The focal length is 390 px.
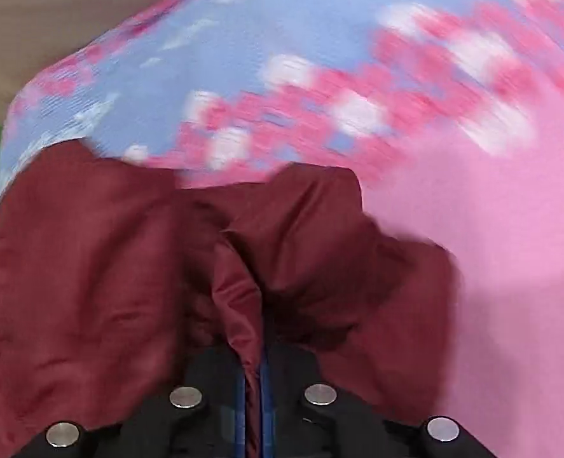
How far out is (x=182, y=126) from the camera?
349 millimetres

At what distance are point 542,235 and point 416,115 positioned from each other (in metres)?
0.104

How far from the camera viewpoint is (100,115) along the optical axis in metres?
0.509

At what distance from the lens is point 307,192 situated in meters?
0.116

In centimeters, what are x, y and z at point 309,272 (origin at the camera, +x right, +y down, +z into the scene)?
(0.8, 1.2, 10.8)

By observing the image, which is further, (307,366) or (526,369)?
(526,369)

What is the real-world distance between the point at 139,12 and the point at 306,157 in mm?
419

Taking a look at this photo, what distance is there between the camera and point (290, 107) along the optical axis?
0.274 m

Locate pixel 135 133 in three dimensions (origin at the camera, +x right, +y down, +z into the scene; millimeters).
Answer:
(-161, -106, 404)

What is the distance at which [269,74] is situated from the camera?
0.978ft

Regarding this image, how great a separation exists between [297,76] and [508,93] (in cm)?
15.8

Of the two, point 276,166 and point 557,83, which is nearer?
point 557,83

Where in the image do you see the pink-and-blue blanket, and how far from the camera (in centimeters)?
(563, 240), 12.7 centimeters

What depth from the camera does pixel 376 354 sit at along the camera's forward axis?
0.392ft

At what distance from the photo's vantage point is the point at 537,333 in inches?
4.73

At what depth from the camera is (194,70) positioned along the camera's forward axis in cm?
36.0

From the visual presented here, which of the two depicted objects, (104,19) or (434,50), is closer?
(434,50)

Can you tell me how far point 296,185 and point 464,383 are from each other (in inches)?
3.79
